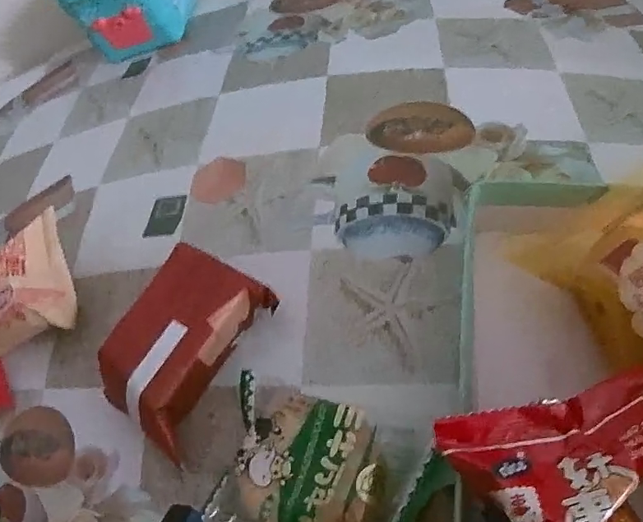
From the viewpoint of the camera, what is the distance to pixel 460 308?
0.193m

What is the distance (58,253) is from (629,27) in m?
0.376

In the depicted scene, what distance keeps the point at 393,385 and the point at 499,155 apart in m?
0.125

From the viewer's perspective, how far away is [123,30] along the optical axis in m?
0.339

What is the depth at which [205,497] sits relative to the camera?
0.173 metres

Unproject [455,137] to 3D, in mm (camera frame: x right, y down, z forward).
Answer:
(65, -64, 242)

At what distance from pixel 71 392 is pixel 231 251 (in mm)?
101

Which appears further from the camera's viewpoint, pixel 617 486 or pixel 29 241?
pixel 29 241

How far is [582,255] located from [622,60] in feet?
0.635

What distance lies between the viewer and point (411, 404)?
0.177 meters

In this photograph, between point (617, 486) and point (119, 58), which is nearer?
point (617, 486)

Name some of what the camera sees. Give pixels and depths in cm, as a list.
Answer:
- tray (467,311): 16.5 cm

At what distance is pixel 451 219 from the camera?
0.217 meters

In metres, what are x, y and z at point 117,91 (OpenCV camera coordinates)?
(-0.148, -0.133, 0.343)

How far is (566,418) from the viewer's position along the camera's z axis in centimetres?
12.6

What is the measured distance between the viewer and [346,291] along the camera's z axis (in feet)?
0.683

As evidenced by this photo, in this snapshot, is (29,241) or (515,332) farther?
(29,241)

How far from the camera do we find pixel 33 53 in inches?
16.89
